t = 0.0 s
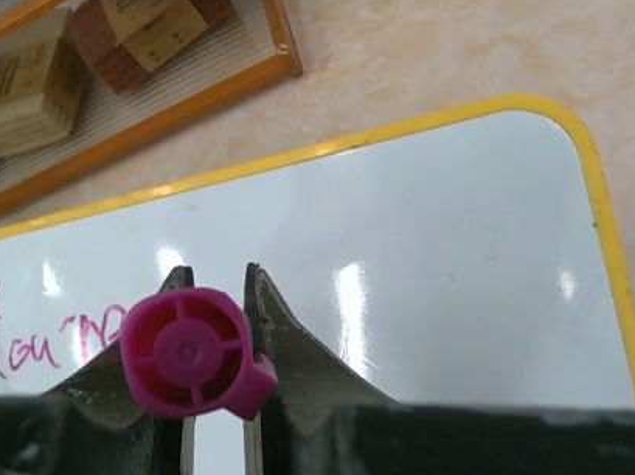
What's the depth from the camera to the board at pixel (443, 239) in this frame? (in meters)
0.214 meters
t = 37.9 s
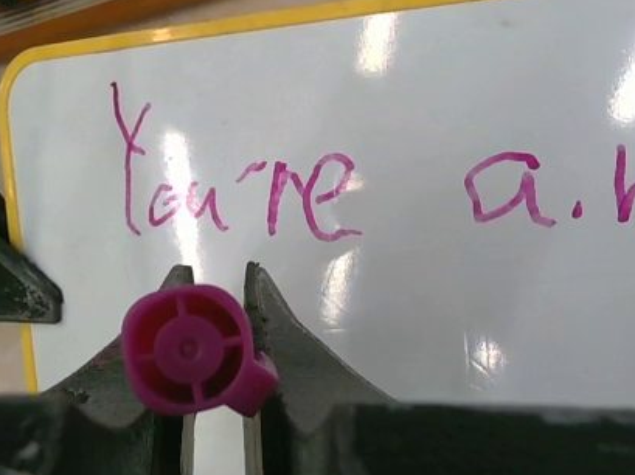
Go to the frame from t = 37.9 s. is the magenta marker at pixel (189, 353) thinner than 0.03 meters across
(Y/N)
Y
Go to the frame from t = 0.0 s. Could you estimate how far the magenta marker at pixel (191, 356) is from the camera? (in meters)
0.076 meters
